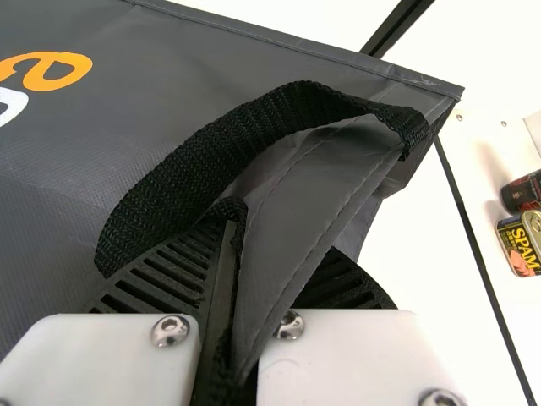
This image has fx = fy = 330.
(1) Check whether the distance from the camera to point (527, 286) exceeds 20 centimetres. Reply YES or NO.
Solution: YES.
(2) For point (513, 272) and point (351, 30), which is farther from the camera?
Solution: Point (513, 272).
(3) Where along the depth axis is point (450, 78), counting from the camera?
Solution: 51.0 centimetres.
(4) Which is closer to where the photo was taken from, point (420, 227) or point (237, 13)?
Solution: Point (237, 13).
